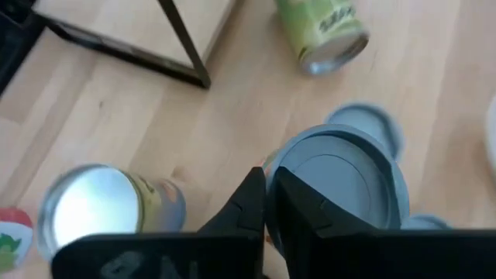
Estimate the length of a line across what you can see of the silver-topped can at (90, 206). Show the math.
Real span ≈ 10.7 cm
Endpoints: (38, 218), (178, 188)
Apparent span = √((178 - 38)² + (218 - 188)²) = 143 px
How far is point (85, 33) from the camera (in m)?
0.26
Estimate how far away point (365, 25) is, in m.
0.29
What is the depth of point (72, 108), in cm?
28.3
